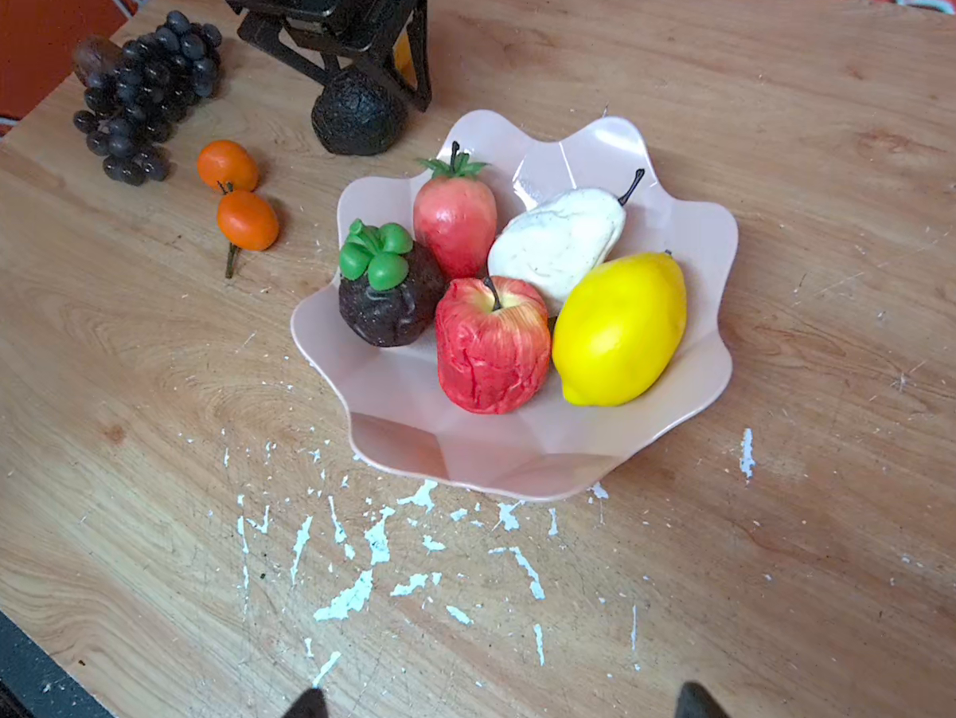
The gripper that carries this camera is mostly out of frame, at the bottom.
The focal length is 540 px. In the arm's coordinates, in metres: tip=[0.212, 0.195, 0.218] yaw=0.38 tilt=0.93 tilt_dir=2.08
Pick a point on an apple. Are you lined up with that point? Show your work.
Apple: pixel (491, 313)
Where the gripper would land if lowered vertically: (565, 693)
Error right in the picture ≈ -0.026 m
Error up in the picture ≈ 0.173 m
Picture right, in the arm's axes = (cos(yaw), sin(yaw)) = (cos(0.38), sin(0.38)) = (0.929, 0.371)
Picture up, in the arm's axes = (-sin(yaw), cos(yaw)) = (-0.371, 0.929)
Move = error right * picture right + error up * picture up = -0.026 * (0.929, 0.371) + 0.173 * (-0.371, 0.929) = (-0.088, 0.151) m
Goal = tip + move = (0.212, 0.195) + (-0.088, 0.151) = (0.124, 0.346) m
Distance to move = sqrt((-0.088)^2 + 0.151^2) = 0.175 m
Lined up (within 0.02 m)? 0.175 >= 0.02, so no
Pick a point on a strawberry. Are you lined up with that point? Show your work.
Strawberry: pixel (454, 204)
Where the gripper would land if lowered vertically: (565, 693)
Error right in the picture ≈ -0.046 m
Error up in the picture ≈ 0.242 m
Picture right, in the arm's axes = (cos(yaw), sin(yaw)) = (cos(0.38), sin(0.38)) = (0.929, 0.371)
Picture up, in the arm's axes = (-sin(yaw), cos(yaw)) = (-0.371, 0.929)
Move = error right * picture right + error up * picture up = -0.046 * (0.929, 0.371) + 0.242 * (-0.371, 0.929) = (-0.133, 0.208) m
Goal = tip + move = (0.212, 0.195) + (-0.133, 0.208) = (0.079, 0.403) m
Distance to move = sqrt((-0.133)^2 + 0.208^2) = 0.247 m
Lined up (within 0.02 m)? 0.247 >= 0.02, so no
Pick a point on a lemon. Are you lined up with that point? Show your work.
Lemon: pixel (618, 333)
Where the gripper would land if lowered vertically: (565, 693)
Error right in the picture ≈ 0.040 m
Error up in the picture ≈ 0.154 m
Picture right, in the arm's axes = (cos(yaw), sin(yaw)) = (cos(0.38), sin(0.38)) = (0.929, 0.371)
Picture up, in the arm's axes = (-sin(yaw), cos(yaw)) = (-0.371, 0.929)
Move = error right * picture right + error up * picture up = 0.040 * (0.929, 0.371) + 0.154 * (-0.371, 0.929) = (-0.020, 0.158) m
Goal = tip + move = (0.212, 0.195) + (-0.020, 0.158) = (0.192, 0.353) m
Distance to move = sqrt((-0.020)^2 + 0.158^2) = 0.159 m
Lined up (within 0.02 m)? 0.159 >= 0.02, so no
